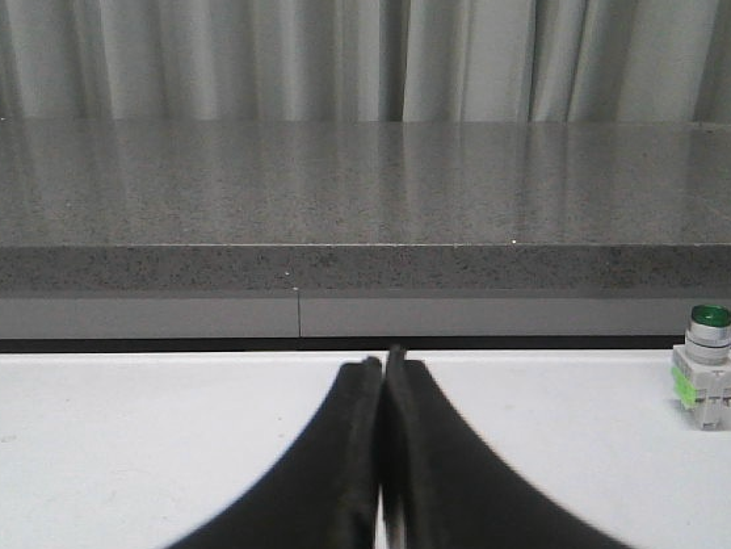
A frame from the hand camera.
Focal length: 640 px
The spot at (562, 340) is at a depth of 557 millimetres.
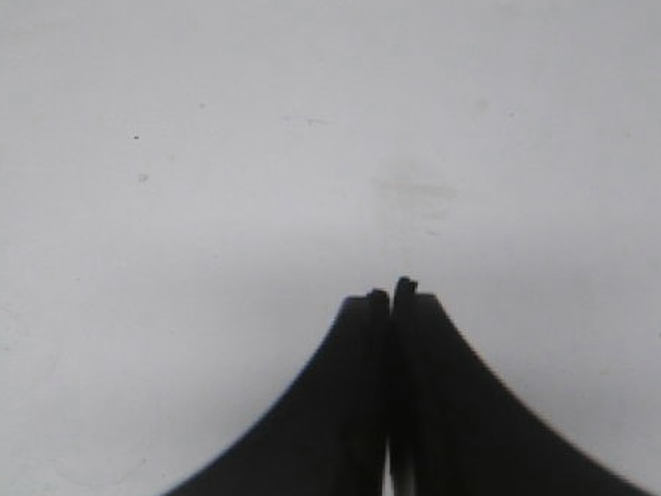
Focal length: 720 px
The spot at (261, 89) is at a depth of 347 millimetres.
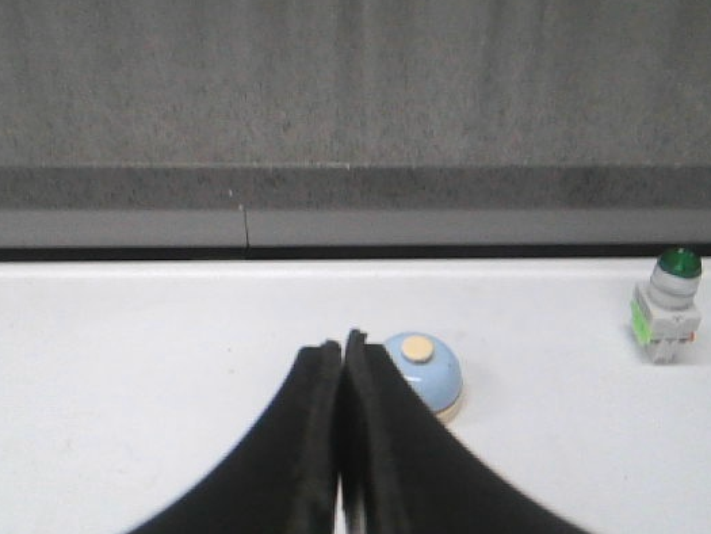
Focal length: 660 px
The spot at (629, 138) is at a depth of 509 millimetres.
